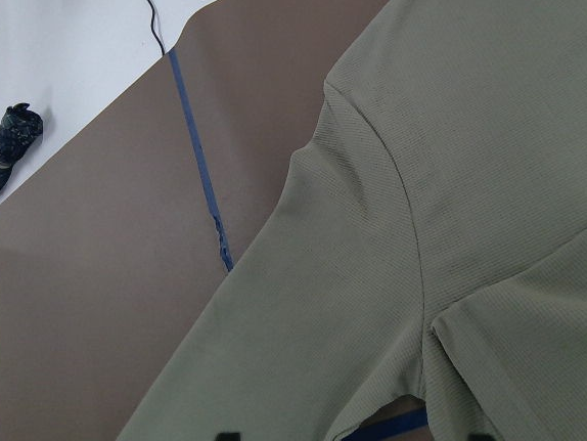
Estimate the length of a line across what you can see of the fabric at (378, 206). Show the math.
Actual span ≈ 28.0 cm
Edges: (378, 14), (378, 408)
Span in the image = 408 - 14 = 394 px
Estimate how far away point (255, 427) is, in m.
0.35
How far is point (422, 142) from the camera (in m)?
0.32
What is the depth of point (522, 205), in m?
0.28
